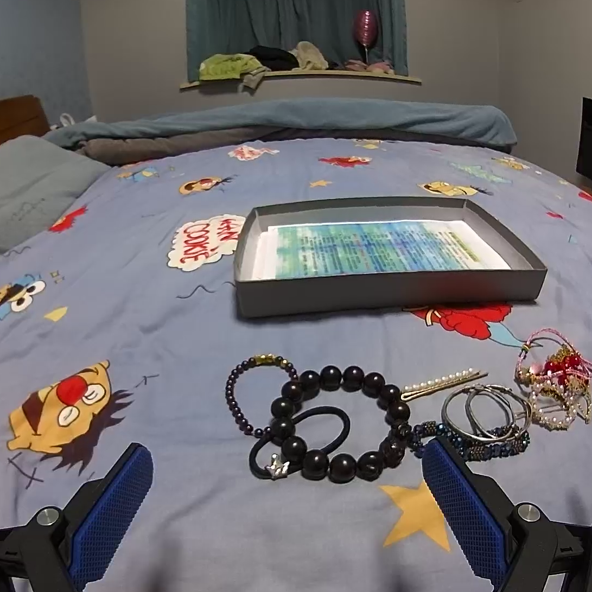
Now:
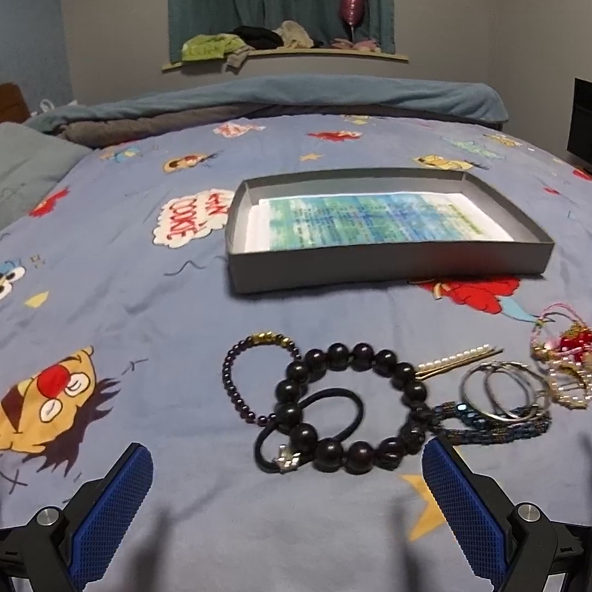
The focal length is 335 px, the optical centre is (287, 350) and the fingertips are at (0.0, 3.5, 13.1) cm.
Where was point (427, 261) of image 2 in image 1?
[422, 289]
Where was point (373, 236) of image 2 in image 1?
[373, 265]
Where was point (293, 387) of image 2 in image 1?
[287, 404]
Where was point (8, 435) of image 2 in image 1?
[28, 436]
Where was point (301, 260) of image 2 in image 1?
[303, 288]
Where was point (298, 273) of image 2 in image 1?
[299, 299]
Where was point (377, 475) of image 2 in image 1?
[357, 485]
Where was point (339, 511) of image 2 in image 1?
[322, 516]
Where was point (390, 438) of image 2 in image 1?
[371, 451]
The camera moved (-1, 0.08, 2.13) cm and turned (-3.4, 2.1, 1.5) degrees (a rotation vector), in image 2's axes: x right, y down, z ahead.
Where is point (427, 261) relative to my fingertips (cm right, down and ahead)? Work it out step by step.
Match in image 1: (422, 289)
Lens distortion: too large to triangulate
Depth ≈ 23.8 cm
Right of the camera ≈ 10.8 cm
Down from the camera ≈ -6.9 cm
From the fingertips = (right, down, depth) − fingertips = (10.8, -6.9, 23.8) − (0.0, 3.5, 13.1) = (10.8, -10.4, 10.7) cm
If I closed now, would that point be between the fingertips? no
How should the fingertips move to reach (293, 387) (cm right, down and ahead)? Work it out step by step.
Match in image 1: (287, 404)
Lens distortion: small
With the camera's turn undone = (287, 404) rotated by (3.4, -2.1, -1.5) degrees = (276, 384)
Shift in x = 276 − 293 = -17 px
Pixels from centre = 276 − 287 = -11 px
Depth = (focal length × move right − pixels from centre × move ahead) / shift = (335 × (-1) − (-11) × 2.13) / (-17) = (-335 − (-23.43)) / (-17) = -311.57 / (-17) = 18.3 cm
Right of the camera = (x − centre x) × depth / focal length = (293 − 287) × 18.3 / 335 = 0.3 cm
Down from the camera = (y − centre y) × depth / focal length = (387 − 350) × 18.3 / 335 = 2.0 cm
From the fingertips = (right, down, depth) − fingertips = (0.3, 2.0, 18.3) − (0.0, 3.5, 13.1) = (0.3, -1.5, 5.2) cm
If I closed now, would that point be between the fingertips? no
